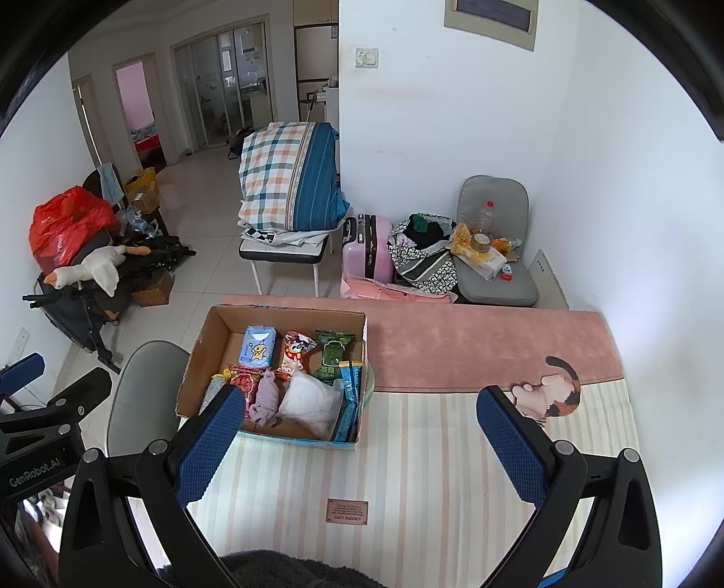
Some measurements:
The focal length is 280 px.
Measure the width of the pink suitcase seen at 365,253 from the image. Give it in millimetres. 179mm
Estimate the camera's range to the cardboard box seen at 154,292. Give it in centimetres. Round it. 142cm
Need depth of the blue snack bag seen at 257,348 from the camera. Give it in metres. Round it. 0.53m
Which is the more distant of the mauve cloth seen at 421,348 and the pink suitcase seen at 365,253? the pink suitcase
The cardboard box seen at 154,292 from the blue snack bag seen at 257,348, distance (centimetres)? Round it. 142cm
